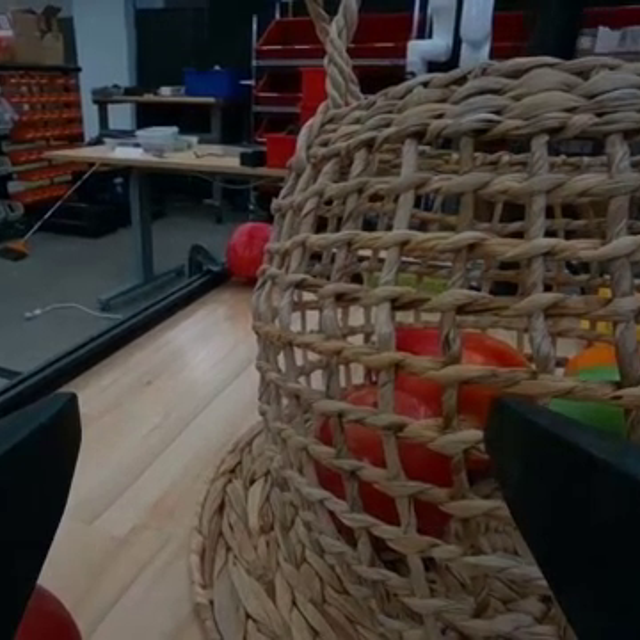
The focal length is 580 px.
Relative to the gripper, the red fruit at (425, 464) is on the right.
The approach depth from the fingertips to the red fruit at (425, 464) is about fifty-five millimetres.
